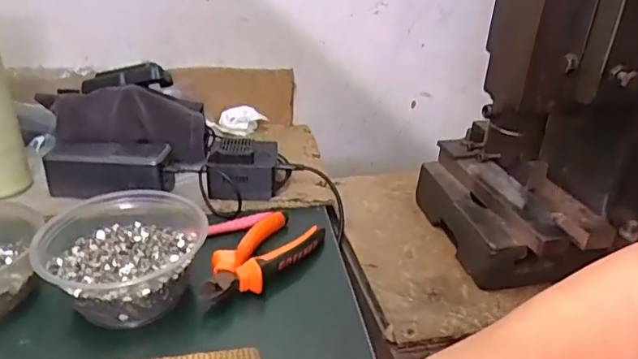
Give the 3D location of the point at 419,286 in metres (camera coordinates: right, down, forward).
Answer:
(0.098, 0.105, 0.516)

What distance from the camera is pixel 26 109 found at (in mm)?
679

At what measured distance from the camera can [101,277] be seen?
438mm

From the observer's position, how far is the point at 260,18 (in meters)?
0.713

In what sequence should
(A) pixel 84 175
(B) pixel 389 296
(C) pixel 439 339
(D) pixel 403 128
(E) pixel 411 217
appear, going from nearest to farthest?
1. (C) pixel 439 339
2. (B) pixel 389 296
3. (A) pixel 84 175
4. (E) pixel 411 217
5. (D) pixel 403 128

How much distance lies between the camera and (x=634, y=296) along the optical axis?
1.093ft

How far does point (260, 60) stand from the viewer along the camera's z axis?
0.741 m

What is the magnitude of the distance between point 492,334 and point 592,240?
0.737ft

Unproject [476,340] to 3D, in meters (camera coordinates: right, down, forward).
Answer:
(0.094, 0.096, 0.315)

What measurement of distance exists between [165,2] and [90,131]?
20.3 centimetres

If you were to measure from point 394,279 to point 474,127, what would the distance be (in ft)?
0.631

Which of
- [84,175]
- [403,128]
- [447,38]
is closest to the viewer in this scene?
[84,175]

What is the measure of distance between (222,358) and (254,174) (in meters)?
0.233

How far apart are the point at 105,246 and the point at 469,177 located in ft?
1.228

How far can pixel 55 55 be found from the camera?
2.323ft

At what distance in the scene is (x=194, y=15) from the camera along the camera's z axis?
708 millimetres

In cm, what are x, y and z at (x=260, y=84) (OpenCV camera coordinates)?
(-8.4, -13.9, 76.5)

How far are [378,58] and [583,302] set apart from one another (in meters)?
0.546

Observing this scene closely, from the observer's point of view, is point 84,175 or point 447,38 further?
point 447,38

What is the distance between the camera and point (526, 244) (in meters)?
0.489

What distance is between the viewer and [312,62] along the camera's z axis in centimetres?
75.0

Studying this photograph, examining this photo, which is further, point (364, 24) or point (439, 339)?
point (364, 24)

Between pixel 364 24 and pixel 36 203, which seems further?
pixel 364 24
